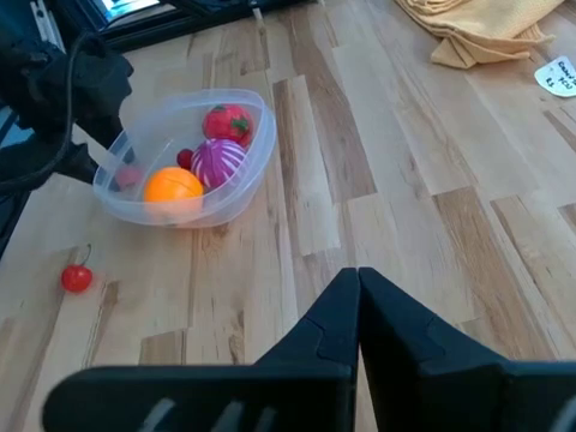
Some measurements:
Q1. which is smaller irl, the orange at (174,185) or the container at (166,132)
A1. orange

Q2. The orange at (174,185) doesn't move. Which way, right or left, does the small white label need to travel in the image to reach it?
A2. left

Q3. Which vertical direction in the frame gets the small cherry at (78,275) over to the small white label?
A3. up

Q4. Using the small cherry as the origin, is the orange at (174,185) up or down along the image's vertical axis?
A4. up

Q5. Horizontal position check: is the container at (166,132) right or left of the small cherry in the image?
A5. right

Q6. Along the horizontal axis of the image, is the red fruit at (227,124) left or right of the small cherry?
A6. right

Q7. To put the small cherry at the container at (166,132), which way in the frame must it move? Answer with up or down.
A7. up

